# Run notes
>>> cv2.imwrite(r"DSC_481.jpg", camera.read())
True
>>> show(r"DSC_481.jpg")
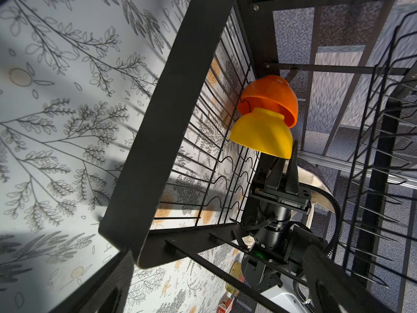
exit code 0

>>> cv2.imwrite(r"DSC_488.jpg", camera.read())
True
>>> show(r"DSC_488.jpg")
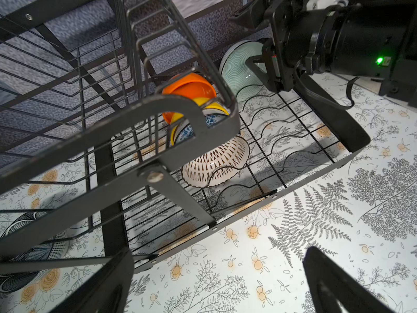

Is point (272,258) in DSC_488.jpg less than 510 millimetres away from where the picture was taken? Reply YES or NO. YES
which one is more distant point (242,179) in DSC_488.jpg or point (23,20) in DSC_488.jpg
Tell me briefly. I think point (242,179) in DSC_488.jpg.
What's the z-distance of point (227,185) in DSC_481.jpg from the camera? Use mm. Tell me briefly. It's roughly 404 millimetres from the lens.
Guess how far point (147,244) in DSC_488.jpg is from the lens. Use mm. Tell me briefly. Its depth is about 315 millimetres.
